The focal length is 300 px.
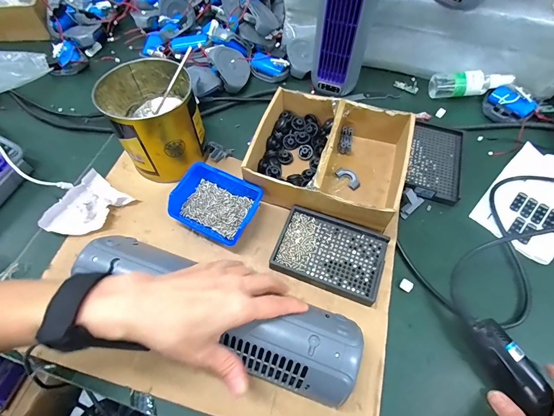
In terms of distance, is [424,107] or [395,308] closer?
[395,308]

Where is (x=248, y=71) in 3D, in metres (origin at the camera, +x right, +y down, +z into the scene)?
(-0.051, -0.248, 0.540)

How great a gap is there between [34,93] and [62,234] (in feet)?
1.109

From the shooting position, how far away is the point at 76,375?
12.90 inches

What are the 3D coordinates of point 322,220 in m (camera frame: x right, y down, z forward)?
(0.063, 0.017, 0.404)

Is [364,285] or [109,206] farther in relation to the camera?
[109,206]

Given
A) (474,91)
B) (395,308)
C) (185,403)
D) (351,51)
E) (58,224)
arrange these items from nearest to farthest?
(185,403) < (395,308) < (58,224) < (351,51) < (474,91)

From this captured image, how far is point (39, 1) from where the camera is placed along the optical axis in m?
0.540

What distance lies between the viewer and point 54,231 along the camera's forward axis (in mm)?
399

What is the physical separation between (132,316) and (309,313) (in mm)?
164

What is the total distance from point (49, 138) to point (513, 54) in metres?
0.788

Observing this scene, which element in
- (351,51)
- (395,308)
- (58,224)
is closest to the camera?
(395,308)

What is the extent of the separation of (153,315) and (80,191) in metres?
0.305

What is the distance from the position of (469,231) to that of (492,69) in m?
0.316

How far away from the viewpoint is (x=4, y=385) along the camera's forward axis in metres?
0.872

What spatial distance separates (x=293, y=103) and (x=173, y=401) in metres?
0.425

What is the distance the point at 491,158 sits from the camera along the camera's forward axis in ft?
1.544

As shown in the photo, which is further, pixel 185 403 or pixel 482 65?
pixel 482 65

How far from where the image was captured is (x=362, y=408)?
12.45 inches

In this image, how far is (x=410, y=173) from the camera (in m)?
0.448

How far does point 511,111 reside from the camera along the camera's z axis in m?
0.494

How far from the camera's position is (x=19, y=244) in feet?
1.308

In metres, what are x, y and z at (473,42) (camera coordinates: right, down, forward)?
(0.332, -0.280, 0.500)
